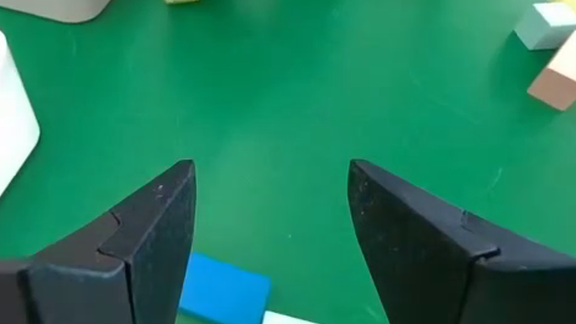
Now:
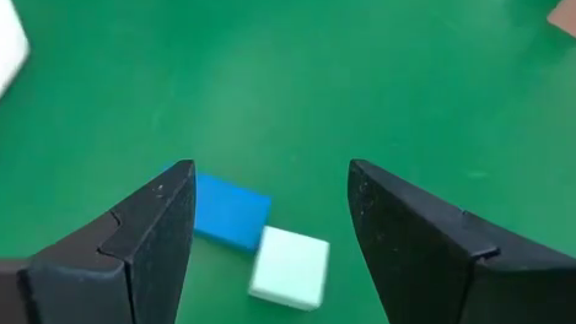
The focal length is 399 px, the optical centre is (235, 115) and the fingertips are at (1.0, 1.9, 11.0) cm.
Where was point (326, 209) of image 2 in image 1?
[325, 291]
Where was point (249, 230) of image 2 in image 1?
[250, 314]
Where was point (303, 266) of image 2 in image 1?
out of view
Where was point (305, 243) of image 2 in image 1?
out of view
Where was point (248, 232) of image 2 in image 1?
[249, 316]
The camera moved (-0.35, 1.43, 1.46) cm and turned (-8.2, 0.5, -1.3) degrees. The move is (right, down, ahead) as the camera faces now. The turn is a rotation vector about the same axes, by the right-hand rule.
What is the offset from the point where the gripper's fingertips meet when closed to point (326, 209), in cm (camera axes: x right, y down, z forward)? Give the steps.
Match in image 1: (325, 291)
Lens distortion: small, but the shift is too small to rely on once the turn is undone
Depth by eye: about 22.2 cm
Right of the camera = (x - centre x) * depth / focal length = (326 - 235) * 22.2 / 399 = 5.1 cm
Down from the camera = (y - centre y) * depth / focal length = (209 - 115) * 22.2 / 399 = 5.2 cm
Offset = (right, down, depth) - fingertips = (5.1, 5.2, 22.2) - (1.0, 1.9, 11.0) = (4.1, 3.3, 11.2) cm
Between the fingers? no
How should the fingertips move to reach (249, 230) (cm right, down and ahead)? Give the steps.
Match in image 1: (250, 314)
Lens distortion: small, but the shift is too small to rely on once the turn is undone
Depth by eye: about 20.2 cm
Right of the camera = (x - centre x) * depth / focal length = (249 - 235) * 20.2 / 399 = 0.7 cm
Down from the camera = (y - centre y) * depth / focal length = (230 - 115) * 20.2 / 399 = 5.8 cm
Offset = (right, down, depth) - fingertips = (0.7, 5.8, 20.2) - (1.0, 1.9, 11.0) = (-0.3, 3.9, 9.2) cm
Between the fingers? no
